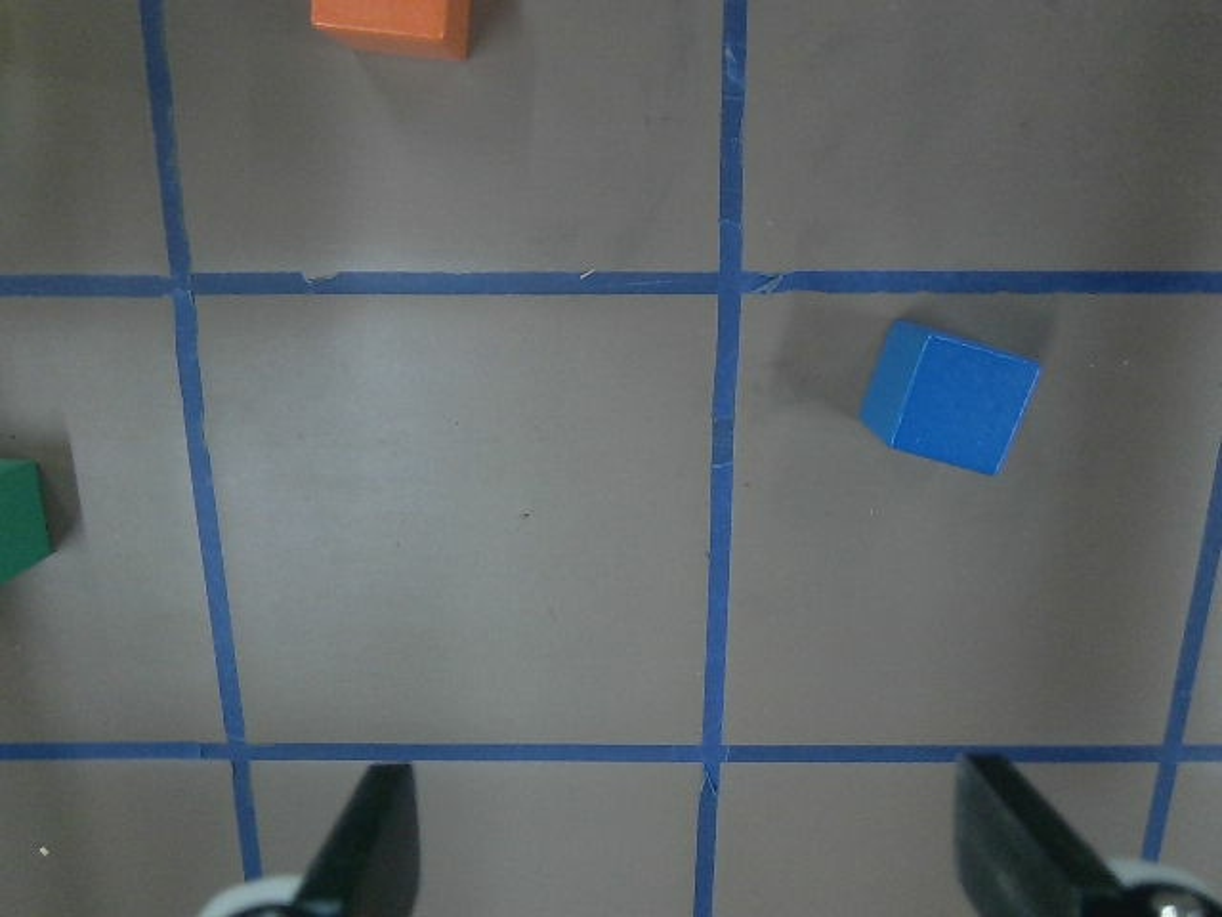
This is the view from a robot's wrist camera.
The physical width of the blue block seen at (948, 396) comes out to 63 millimetres.
